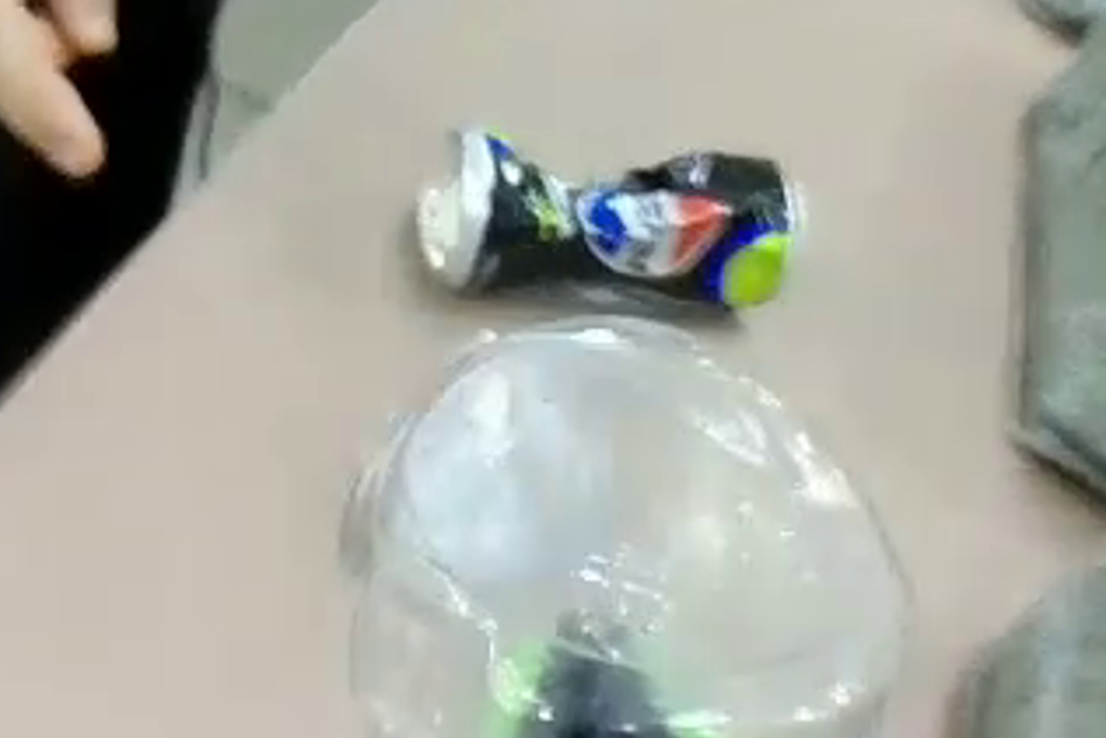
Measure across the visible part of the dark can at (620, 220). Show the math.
Real size ≈ 12.1 cm
Edge pixels: (418, 207), (798, 233)
Size in pixels = √((798 - 418)² + (233 - 207)²) = 381 px
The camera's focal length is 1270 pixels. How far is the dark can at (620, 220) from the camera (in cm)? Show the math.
Depth = focal length × real size / size in pixels = 1270 × 12.1 / 381 = 40.3 cm
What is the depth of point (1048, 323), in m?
0.445
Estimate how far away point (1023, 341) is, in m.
0.462
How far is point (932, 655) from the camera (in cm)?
36.1
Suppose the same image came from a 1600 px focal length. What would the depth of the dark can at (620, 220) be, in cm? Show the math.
Depth = focal length × real size / size in pixels = 1600 × 12.1 / 381 = 50.8 cm
